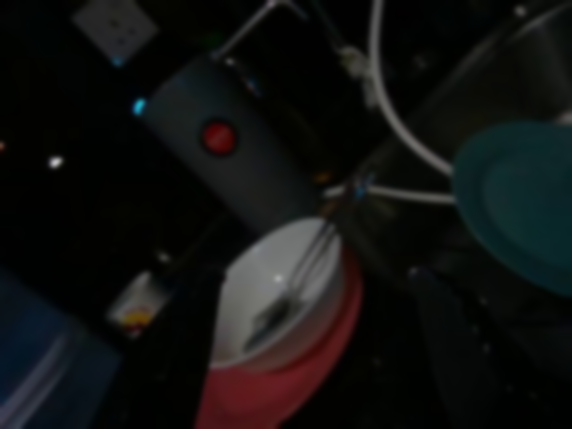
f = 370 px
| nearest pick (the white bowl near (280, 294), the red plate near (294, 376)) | The red plate. |
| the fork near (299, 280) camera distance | 350 millimeters. |
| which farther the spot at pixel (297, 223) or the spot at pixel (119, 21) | The spot at pixel (119, 21). |
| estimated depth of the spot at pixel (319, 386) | 241 millimeters. |
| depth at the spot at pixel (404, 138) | 429 millimeters. |
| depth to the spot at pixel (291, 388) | 254 millimeters. |
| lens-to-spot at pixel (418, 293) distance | 103 millimeters. |
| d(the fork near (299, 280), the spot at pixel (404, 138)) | 213 millimeters. |
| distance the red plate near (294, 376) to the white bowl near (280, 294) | 105 millimeters. |
